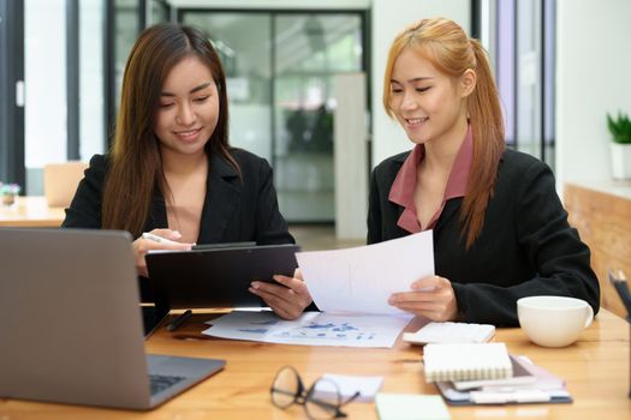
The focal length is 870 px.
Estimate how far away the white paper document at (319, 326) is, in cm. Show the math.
Edges: (208, 324), (401, 333)
Real span: about 36.8 cm
Span in the image = sqrt((401 - 208)^2 + (333 - 324)^2) = 193 px
Distance = focal length * real span / span in the image = 870 * 36.8 / 193 = 165.9 cm
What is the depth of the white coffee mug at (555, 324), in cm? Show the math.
Edges: (517, 315), (594, 315)
Real span: about 13.0 cm
Span in the image = 594 - 517 = 77 px
Distance = focal length * real span / span in the image = 870 * 13.0 / 77 = 146.9 cm
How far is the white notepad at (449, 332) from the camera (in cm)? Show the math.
Edges: (403, 334), (495, 331)
Real span: about 16.1 cm
Span in the image = sqrt((495 - 403)^2 + (334 - 331)^2) = 92 px
Distance = focal length * real span / span in the image = 870 * 16.1 / 92 = 152.3 cm
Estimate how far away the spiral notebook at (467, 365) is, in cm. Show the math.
Edges: (422, 363), (511, 360)
Real span: about 12.6 cm
Span in the image = sqrt((511 - 422)^2 + (363 - 360)^2) = 89 px
Distance = focal length * real span / span in the image = 870 * 12.6 / 89 = 123.2 cm
